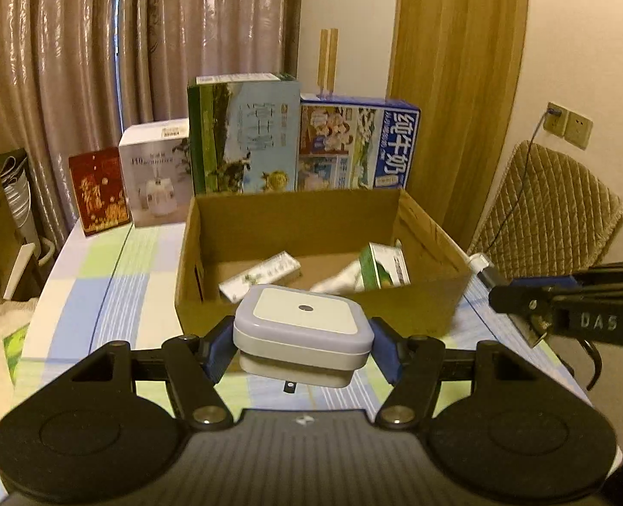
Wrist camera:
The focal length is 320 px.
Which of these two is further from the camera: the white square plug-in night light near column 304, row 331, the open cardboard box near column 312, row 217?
open cardboard box
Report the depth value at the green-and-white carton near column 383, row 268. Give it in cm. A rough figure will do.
41
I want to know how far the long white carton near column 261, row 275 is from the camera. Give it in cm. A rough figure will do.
47
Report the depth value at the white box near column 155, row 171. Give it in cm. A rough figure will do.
52
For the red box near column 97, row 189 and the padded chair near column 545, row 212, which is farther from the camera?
padded chair
